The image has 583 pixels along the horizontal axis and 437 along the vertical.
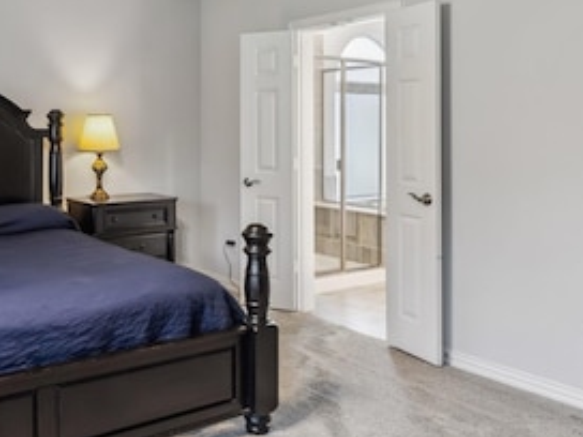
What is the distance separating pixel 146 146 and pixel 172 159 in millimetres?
280

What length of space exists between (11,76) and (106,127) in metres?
0.77

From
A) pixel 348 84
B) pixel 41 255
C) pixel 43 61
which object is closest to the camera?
pixel 41 255

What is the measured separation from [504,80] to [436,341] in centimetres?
145

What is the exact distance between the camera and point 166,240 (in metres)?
4.68

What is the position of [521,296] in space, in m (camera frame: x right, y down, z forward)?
(1.11, 0.37, 3.69)

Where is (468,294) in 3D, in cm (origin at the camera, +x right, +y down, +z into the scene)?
(91, 39, 390)

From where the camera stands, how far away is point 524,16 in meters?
3.50

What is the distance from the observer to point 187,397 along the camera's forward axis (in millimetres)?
2629

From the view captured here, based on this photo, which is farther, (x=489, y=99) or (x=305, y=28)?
(x=305, y=28)

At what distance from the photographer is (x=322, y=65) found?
6215mm

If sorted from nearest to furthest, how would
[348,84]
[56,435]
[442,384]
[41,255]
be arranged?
[56,435], [41,255], [442,384], [348,84]

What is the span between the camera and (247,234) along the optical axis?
2859 mm

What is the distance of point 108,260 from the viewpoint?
117 inches

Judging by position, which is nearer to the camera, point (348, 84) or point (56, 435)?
point (56, 435)

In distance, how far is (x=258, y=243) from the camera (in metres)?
2.85

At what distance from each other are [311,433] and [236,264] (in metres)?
2.49

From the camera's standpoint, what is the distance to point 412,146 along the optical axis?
3.94 meters

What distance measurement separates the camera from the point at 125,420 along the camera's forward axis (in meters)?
2.44

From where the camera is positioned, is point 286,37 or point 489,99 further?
point 286,37

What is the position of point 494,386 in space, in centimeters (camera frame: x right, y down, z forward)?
(96, 82, 370)

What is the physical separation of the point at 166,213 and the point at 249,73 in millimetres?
1220

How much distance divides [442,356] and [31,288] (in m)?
2.40
